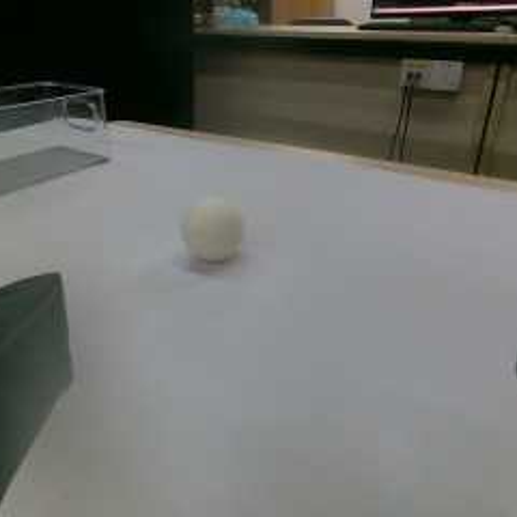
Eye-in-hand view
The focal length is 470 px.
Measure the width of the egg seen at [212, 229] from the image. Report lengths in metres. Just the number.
0.038
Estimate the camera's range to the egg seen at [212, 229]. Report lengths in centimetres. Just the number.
28.1
